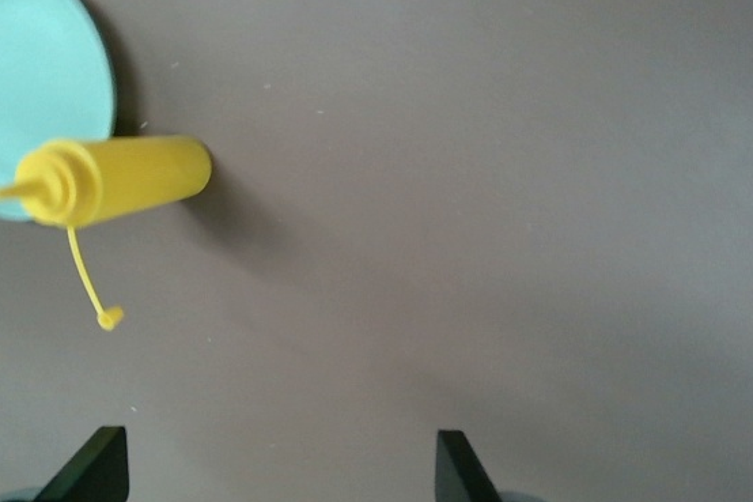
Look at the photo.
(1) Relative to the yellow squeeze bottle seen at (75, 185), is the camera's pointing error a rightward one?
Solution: Yes.
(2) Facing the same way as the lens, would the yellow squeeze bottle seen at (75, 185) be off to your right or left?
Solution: Left.
